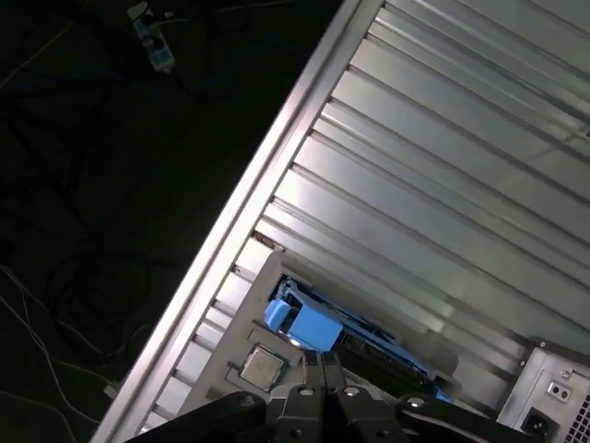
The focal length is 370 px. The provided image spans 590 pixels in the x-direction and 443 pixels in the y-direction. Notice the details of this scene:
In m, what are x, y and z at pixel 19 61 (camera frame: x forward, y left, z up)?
(1.178, 0.899, 0.538)

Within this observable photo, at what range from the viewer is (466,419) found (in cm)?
9.8

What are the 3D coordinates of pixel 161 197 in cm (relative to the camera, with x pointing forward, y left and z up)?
(119.2, 43.7, 9.3)

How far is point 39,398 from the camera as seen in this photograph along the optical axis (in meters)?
1.172

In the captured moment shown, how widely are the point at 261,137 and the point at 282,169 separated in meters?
0.881

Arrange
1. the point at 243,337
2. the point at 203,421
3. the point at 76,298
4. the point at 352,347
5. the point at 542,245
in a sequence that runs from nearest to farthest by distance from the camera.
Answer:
the point at 203,421 < the point at 352,347 < the point at 243,337 < the point at 542,245 < the point at 76,298

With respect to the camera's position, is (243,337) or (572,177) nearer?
(243,337)

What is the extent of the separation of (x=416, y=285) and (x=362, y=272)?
56 mm

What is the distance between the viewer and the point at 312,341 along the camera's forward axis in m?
0.208

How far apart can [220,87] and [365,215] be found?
1.010 meters

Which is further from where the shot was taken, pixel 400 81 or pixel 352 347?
pixel 400 81

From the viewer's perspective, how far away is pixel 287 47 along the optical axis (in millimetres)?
1232

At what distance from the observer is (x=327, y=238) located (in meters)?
0.371

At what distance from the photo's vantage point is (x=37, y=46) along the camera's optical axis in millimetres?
1184

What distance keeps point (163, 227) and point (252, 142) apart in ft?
1.321

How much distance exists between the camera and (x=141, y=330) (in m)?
1.178

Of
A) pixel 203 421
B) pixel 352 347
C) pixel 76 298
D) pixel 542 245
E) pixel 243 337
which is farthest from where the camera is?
pixel 76 298

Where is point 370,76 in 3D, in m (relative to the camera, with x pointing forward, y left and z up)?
(0.380, -0.079, 0.157)

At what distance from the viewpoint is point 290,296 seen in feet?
0.765

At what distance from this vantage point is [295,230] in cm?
37.1

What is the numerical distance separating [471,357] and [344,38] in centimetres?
35.5

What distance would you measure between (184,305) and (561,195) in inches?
16.00

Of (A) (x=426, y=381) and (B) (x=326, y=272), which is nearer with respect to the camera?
(A) (x=426, y=381)
